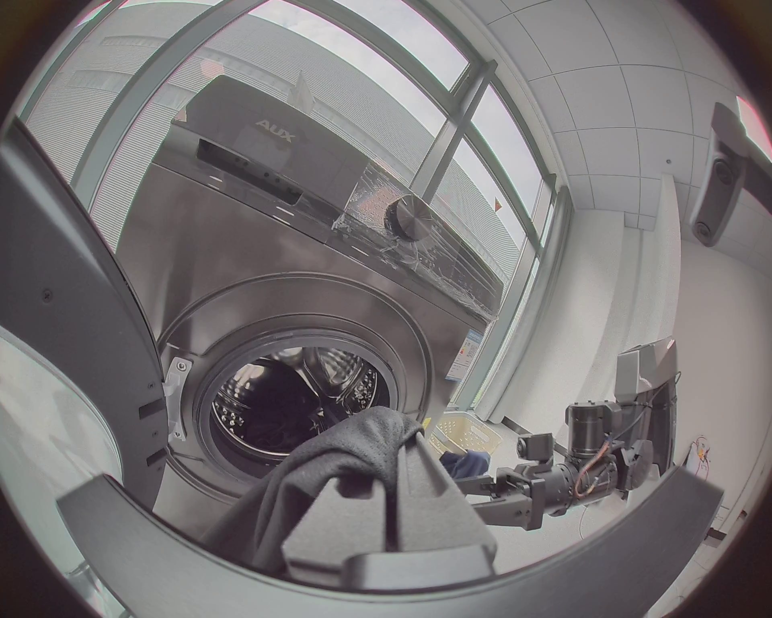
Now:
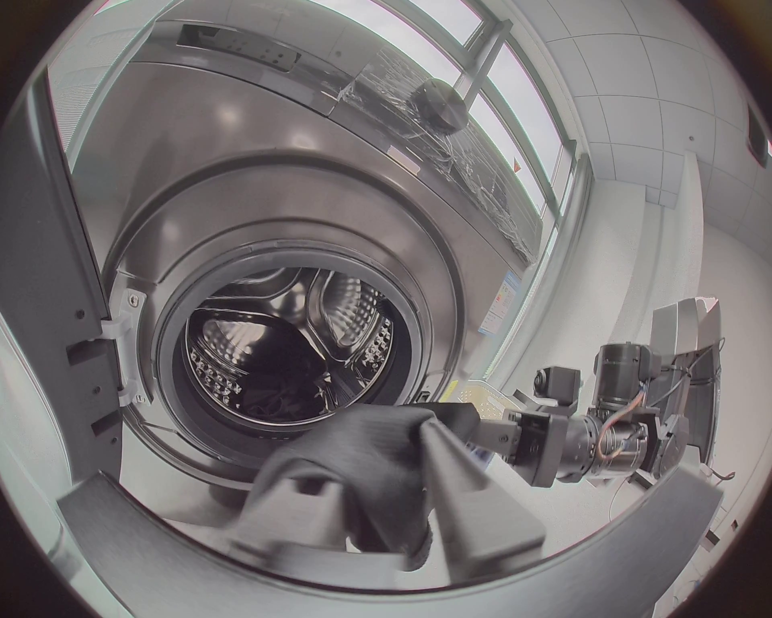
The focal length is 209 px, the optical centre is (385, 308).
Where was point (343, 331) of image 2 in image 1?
[335, 370]
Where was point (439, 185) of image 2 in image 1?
[407, 280]
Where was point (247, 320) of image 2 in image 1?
[252, 363]
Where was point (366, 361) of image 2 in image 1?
[355, 397]
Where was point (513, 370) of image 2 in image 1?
[501, 397]
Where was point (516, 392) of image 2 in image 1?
[505, 419]
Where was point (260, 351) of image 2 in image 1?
[261, 388]
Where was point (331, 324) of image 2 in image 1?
[324, 364]
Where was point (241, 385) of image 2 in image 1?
[244, 418]
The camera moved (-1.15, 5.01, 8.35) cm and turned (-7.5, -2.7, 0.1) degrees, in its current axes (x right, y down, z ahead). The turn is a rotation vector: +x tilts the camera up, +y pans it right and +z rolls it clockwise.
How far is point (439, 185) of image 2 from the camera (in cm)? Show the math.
In image 1: (407, 280)
Lens distortion: too large to triangulate
Depth by eye ≈ 18.7 cm
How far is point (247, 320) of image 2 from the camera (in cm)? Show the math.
In image 1: (252, 363)
Lens distortion: too large to triangulate
Depth by eye ≈ 41.9 cm
